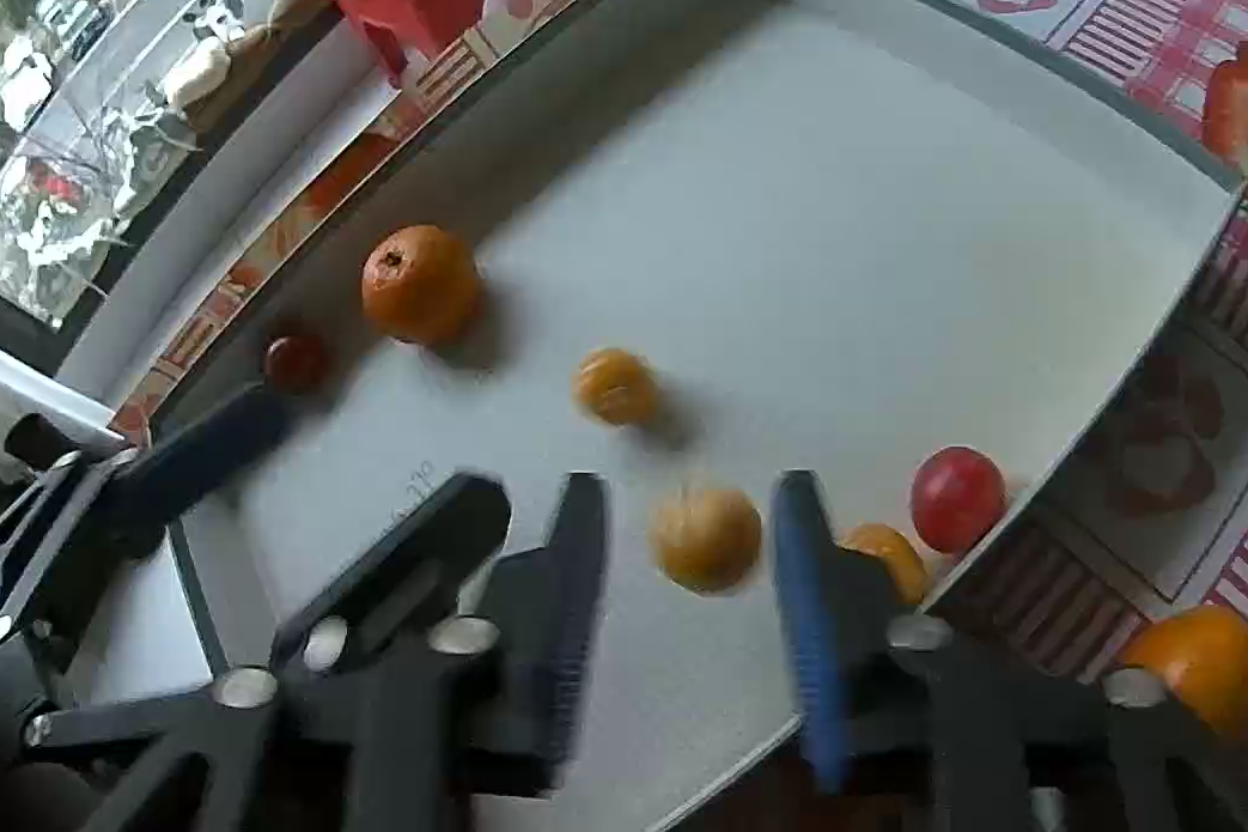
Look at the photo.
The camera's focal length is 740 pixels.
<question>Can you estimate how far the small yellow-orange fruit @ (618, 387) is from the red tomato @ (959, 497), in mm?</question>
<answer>Around 91mm.</answer>
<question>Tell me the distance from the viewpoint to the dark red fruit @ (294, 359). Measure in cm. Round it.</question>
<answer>Roughly 23cm from the viewpoint.</answer>
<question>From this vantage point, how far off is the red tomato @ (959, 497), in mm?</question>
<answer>About 148mm from the camera.</answer>
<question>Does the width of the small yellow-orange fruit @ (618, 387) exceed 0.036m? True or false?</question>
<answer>false</answer>
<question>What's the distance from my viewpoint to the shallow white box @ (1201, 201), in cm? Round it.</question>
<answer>That's 15cm.</answer>
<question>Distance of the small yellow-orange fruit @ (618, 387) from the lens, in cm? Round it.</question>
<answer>I'd estimate 19cm.</answer>
